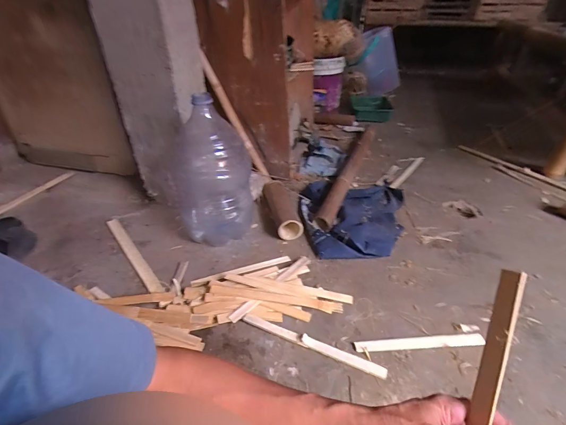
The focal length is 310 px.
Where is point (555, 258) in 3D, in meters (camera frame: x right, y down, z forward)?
(0.833, 0.142, 0.961)

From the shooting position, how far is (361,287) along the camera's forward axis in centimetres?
90.0

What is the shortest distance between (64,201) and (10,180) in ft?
1.720

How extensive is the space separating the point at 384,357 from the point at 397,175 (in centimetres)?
90.3

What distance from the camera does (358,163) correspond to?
1.439 metres

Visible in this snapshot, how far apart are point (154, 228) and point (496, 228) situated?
48.49 inches

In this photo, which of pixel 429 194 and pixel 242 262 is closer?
pixel 242 262

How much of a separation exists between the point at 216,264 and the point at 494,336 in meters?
0.806

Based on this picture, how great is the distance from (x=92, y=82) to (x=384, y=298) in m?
1.332

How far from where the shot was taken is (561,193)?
4.016 feet

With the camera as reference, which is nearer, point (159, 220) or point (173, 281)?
point (173, 281)

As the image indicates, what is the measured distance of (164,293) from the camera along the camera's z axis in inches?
33.70

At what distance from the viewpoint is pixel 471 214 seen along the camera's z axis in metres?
1.177

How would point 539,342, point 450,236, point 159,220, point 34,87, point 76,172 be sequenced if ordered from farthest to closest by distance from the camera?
1. point 76,172
2. point 34,87
3. point 159,220
4. point 450,236
5. point 539,342

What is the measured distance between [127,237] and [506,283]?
3.614 feet

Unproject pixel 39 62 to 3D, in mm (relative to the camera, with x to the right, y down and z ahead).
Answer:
(-979, -602, 1259)

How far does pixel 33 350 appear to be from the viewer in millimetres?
230

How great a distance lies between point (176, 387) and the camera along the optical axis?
338 millimetres

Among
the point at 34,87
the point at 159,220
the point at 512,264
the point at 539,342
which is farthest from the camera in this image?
the point at 34,87

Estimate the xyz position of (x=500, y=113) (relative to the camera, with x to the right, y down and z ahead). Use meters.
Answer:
(1.277, -0.577, 1.838)

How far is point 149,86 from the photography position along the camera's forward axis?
43.50 inches

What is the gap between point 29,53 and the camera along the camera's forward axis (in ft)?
4.050

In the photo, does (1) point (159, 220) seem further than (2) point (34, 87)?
No
